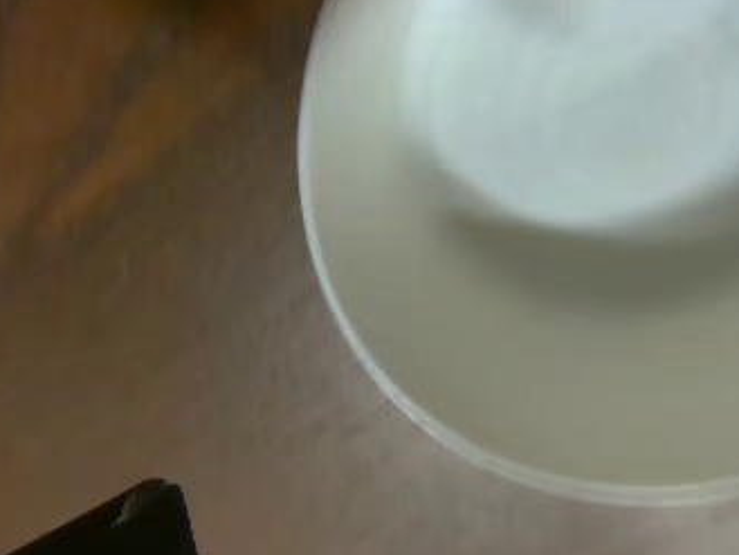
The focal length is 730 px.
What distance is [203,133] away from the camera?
0.496ft

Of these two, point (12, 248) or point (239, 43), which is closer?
point (239, 43)

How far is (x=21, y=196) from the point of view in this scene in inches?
6.35

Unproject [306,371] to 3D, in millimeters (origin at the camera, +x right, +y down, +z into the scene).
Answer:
(-14, 22, 176)

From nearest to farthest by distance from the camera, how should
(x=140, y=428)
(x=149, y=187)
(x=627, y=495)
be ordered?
(x=627, y=495) < (x=149, y=187) < (x=140, y=428)

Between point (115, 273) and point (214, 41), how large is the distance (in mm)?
56

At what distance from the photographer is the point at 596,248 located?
0.15 meters

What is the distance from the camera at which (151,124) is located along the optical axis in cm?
15.2

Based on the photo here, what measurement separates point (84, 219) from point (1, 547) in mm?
105

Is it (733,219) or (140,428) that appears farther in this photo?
(140,428)

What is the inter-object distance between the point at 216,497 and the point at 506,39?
0.444 ft

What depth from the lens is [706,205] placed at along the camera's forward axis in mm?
148

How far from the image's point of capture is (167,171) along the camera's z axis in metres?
0.16

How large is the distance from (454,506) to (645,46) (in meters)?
0.12

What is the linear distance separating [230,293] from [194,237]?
0.049ft

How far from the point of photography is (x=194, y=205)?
0.16 m

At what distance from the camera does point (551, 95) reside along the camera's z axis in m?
0.14

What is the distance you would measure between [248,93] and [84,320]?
0.07m

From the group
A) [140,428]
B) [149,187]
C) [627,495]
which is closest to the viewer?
[627,495]

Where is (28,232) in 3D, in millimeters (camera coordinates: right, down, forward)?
(-71, -9, 165)

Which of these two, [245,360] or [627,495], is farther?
[245,360]

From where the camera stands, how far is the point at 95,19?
143 mm

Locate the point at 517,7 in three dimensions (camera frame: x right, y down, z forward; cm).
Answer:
(2.8, -5.0, 13.4)
